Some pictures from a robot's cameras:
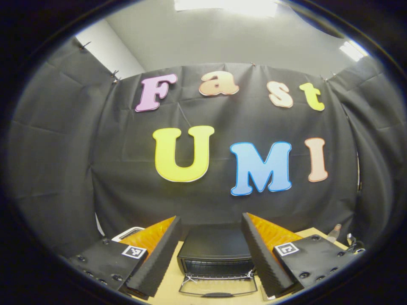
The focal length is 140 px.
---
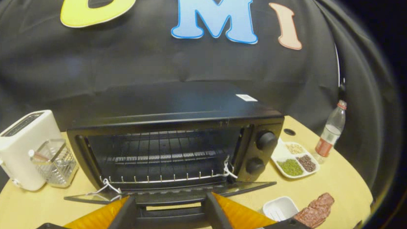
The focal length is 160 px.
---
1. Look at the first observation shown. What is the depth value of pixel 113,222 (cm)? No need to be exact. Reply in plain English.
Around 66 cm.
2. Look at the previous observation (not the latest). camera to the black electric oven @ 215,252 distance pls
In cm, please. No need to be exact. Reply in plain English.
Roughly 34 cm from the viewpoint.
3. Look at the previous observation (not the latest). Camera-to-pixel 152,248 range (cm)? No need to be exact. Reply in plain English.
Its depth is about 8 cm.
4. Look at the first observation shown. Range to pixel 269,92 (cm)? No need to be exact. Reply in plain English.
Roughly 74 cm from the viewpoint.
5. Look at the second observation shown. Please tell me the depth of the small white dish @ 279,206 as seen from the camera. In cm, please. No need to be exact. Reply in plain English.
Roughly 24 cm.
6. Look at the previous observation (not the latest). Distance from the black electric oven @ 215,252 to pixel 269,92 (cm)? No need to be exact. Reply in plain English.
About 101 cm apart.
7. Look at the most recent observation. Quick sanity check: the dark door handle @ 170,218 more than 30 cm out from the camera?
nope
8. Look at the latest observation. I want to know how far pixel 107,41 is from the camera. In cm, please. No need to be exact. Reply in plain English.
Estimated at 37 cm.
